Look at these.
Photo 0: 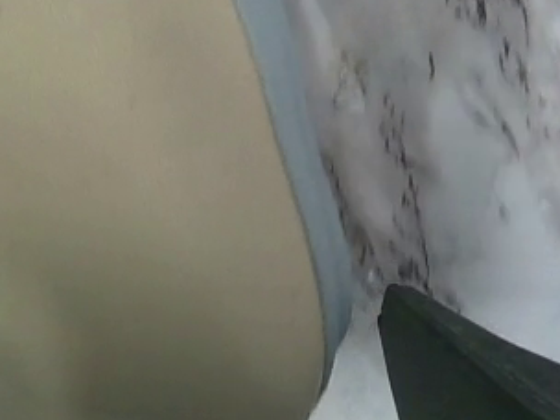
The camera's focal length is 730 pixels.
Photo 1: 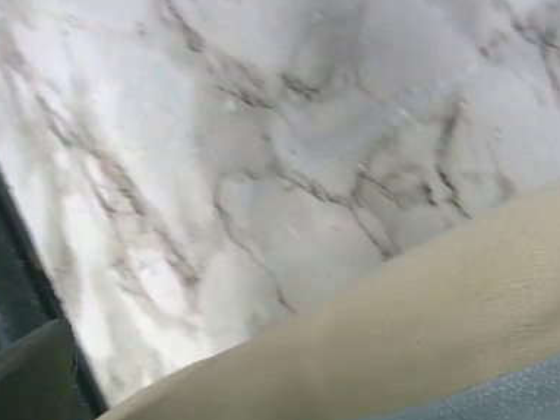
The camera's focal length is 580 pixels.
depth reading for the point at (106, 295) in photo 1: 0.288 meters
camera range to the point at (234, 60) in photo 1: 0.204 meters
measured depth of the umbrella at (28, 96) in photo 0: 0.093 meters
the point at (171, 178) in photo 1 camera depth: 0.237 meters
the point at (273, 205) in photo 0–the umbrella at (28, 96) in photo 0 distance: 0.037 meters
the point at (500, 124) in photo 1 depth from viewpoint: 0.156 meters
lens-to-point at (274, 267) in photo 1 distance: 0.215 meters
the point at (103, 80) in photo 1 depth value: 0.249 meters
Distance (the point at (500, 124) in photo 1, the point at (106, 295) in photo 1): 0.208 meters
